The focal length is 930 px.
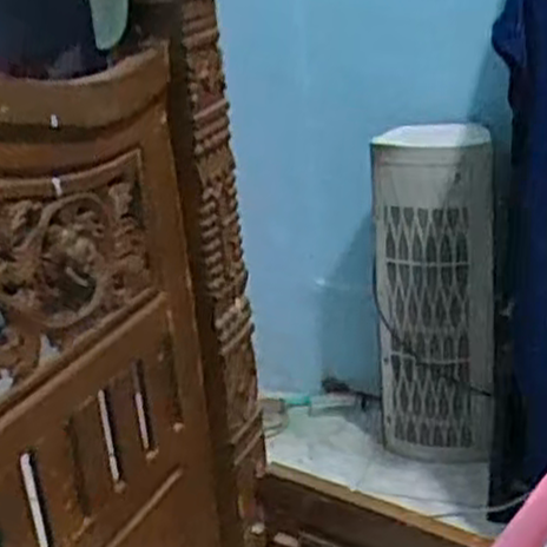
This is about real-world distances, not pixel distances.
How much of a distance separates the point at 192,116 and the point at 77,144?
0.789ft

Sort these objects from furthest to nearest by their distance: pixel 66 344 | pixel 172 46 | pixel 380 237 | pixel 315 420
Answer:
pixel 315 420 → pixel 380 237 → pixel 172 46 → pixel 66 344

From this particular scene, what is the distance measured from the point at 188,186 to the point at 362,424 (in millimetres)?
1375

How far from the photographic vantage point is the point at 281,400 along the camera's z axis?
8.570ft

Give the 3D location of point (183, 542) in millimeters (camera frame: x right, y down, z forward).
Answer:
(-144, 429, 1497)

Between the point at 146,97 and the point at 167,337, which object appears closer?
the point at 146,97

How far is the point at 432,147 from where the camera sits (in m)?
2.089

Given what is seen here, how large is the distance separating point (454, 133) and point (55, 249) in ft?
3.890

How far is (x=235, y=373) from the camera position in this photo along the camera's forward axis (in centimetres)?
149.5

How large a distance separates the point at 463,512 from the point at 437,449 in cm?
24.8

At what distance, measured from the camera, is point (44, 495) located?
3.831 feet

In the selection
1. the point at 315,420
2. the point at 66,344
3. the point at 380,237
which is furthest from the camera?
the point at 315,420

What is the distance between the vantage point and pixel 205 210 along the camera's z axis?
55.43 inches

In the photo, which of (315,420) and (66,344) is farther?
(315,420)

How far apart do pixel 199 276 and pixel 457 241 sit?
0.902 meters

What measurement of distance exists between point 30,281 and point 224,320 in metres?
0.405

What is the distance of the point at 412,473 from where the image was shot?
2.215m

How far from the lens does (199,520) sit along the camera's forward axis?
1.497 m

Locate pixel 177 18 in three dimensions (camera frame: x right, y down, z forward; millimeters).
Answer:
(-133, -352, 1278)

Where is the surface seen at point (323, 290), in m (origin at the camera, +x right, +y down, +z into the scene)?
(0.133, 0.045, 2.482)

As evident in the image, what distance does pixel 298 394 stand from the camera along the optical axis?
2.606m

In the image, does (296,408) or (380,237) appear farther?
(296,408)

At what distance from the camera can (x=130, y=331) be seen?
129.4 centimetres
